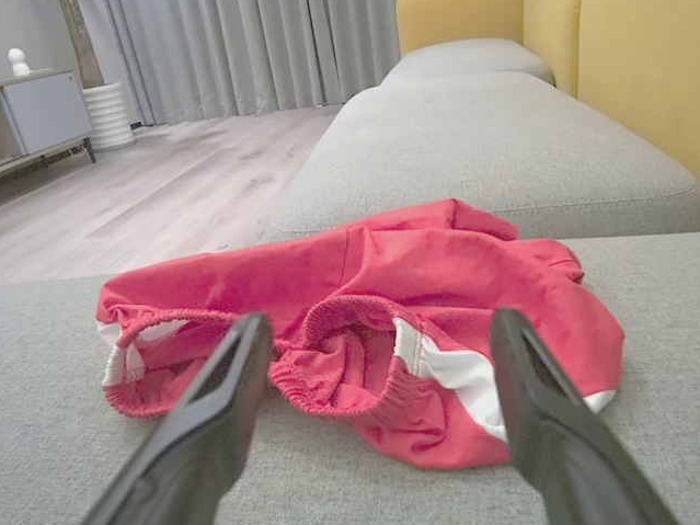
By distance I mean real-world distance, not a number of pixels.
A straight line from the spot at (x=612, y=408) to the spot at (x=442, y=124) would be 74.8 cm long.
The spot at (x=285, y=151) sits 258.9 cm from the camera.
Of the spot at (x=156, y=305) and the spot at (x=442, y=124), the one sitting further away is the spot at (x=442, y=124).
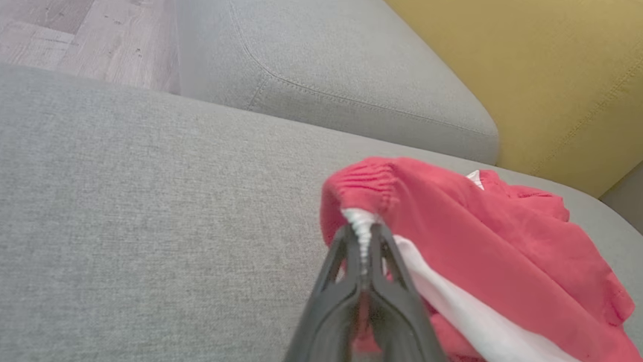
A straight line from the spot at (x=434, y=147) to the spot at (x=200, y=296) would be 56.1 cm long.
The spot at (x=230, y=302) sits 17.5 cm from the camera.
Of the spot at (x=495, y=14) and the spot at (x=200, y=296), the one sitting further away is the spot at (x=495, y=14).
